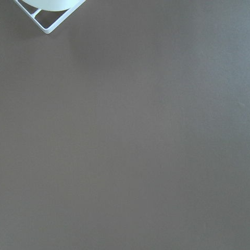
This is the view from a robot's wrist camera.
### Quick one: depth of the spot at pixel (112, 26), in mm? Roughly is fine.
333

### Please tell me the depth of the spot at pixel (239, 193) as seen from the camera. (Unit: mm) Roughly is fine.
370

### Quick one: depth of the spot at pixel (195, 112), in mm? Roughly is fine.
356

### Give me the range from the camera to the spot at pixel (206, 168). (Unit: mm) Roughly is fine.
360

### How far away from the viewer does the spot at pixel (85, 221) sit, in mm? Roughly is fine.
329

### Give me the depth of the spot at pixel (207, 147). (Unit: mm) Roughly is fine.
360

